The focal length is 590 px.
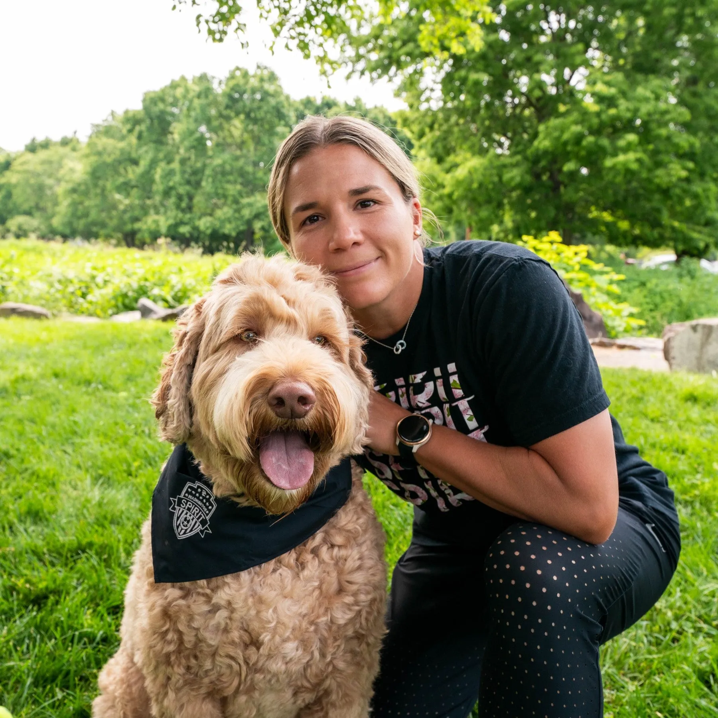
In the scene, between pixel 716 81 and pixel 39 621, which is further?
pixel 716 81

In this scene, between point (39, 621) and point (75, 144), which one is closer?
point (39, 621)

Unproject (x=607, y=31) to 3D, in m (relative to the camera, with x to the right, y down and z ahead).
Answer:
(6.26, -8.27, 14.77)

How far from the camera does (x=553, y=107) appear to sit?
1534cm

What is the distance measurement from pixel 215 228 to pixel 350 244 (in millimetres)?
32956

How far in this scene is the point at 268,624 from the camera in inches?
68.6

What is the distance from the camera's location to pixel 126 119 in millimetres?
39875

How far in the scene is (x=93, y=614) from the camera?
2.47 meters

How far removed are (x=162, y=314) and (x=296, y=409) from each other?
31.4 feet

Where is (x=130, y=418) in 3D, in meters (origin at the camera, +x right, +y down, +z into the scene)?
(-1.84, 0.48, 4.72)

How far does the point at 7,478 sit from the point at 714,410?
542cm

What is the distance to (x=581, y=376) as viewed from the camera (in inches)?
66.1

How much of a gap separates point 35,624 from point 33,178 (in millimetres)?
62386

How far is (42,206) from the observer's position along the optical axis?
180ft

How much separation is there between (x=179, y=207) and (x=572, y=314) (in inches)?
1418

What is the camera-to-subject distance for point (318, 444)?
5.50 feet

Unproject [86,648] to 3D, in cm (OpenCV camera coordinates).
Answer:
(-108, 114, 231)

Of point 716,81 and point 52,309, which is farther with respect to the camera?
point 716,81

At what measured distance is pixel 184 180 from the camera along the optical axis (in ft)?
115

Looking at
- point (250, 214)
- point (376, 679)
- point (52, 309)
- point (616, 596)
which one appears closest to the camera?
point (616, 596)

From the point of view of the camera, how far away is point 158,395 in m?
1.87

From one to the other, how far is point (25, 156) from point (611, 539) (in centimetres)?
6976

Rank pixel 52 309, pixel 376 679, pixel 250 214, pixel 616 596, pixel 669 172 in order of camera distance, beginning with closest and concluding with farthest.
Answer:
pixel 616 596
pixel 376 679
pixel 52 309
pixel 669 172
pixel 250 214
